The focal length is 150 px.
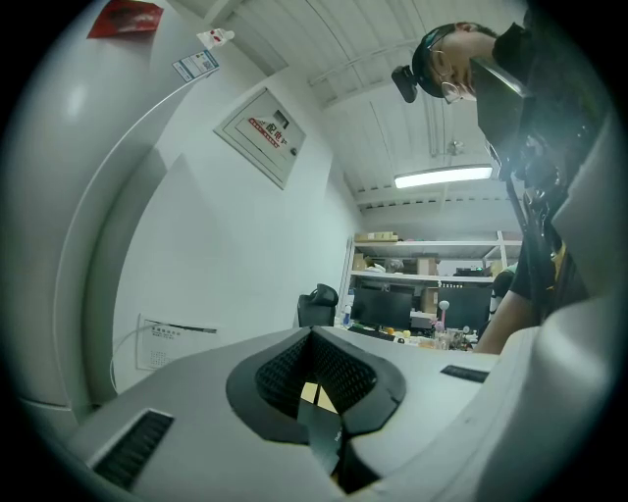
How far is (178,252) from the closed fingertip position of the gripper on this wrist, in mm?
571

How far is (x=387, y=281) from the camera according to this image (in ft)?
7.021

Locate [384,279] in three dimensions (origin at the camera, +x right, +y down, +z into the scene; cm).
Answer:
(104.2, 41.8, 204.1)

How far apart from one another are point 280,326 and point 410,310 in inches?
49.12

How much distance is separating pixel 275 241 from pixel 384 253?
1930 mm

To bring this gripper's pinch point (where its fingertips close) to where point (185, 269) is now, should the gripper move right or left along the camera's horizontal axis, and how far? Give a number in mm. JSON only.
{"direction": "left", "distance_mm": 466}

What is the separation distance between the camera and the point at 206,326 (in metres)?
0.481

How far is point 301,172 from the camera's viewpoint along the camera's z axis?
3.098 feet

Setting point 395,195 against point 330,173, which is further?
point 395,195

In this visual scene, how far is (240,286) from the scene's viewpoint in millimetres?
621

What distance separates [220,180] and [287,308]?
0.759 m

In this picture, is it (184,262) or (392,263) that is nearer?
(184,262)

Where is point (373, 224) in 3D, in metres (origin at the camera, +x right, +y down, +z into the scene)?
(1.156, -0.534, 2.714)

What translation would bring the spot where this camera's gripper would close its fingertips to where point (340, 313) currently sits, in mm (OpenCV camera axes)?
(341, 757, 1732)

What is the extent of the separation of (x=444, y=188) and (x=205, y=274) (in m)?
2.860

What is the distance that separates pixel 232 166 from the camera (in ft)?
1.826

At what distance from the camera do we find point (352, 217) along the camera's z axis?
2.354 metres

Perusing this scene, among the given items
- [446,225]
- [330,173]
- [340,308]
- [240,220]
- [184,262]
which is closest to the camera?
[184,262]

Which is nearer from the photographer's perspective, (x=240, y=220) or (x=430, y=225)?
(x=240, y=220)

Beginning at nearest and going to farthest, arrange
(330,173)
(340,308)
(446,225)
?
(330,173)
(340,308)
(446,225)

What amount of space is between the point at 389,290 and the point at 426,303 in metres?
0.802

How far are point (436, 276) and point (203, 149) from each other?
2.189 m

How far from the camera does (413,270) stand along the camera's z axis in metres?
2.077

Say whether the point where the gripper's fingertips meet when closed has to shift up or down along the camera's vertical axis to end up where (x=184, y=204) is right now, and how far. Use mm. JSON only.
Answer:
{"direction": "up", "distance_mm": 224}

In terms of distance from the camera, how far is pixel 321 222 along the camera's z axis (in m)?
1.542

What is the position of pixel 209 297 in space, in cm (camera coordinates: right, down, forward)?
(-41.2, 18.3, 50.4)

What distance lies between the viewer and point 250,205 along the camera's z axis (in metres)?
0.652
